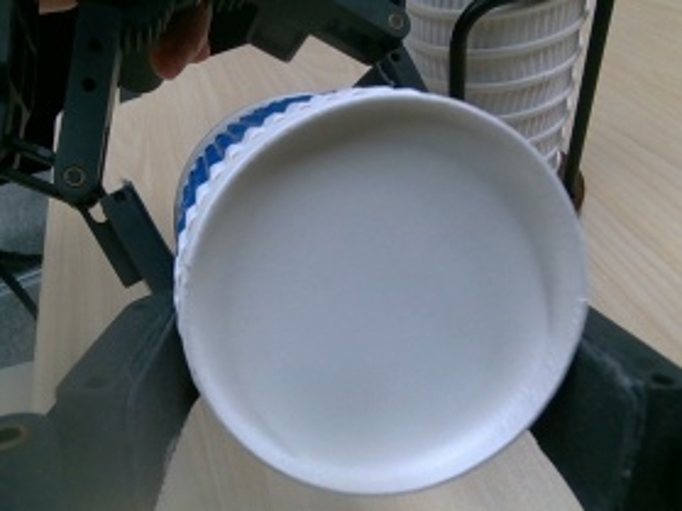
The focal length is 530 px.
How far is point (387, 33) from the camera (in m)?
0.159
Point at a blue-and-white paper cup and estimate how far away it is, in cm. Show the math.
Location: (380, 279)
Opposite edges: (174, 290), (585, 290)
Span in the image = 585 - 174 = 411 px
Real span ≈ 5.8 cm
Distance = focal length * real span / span in the image = 530 * 5.8 / 411 = 7.5 cm
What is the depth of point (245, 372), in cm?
7.7
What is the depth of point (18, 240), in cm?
150.8
